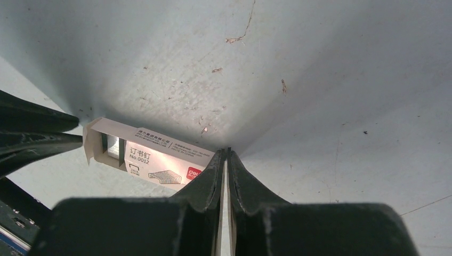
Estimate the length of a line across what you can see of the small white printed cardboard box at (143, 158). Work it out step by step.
True size ≈ 3.1 cm
Endpoints: (138, 176), (151, 130)
Size in pixels = sqrt((151 - 138)^2 + (176 - 130)^2) = 48 px
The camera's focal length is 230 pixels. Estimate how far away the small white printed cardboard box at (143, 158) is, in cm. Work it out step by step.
Distance = focal length * true size / size in pixels = 230 * 3.1 / 48 = 14.9 cm
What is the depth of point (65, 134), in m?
0.14
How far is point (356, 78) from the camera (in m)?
0.12
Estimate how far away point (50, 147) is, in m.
0.13
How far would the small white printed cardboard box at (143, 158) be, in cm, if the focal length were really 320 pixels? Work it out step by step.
Distance = focal length * true size / size in pixels = 320 * 3.1 / 48 = 20.7 cm
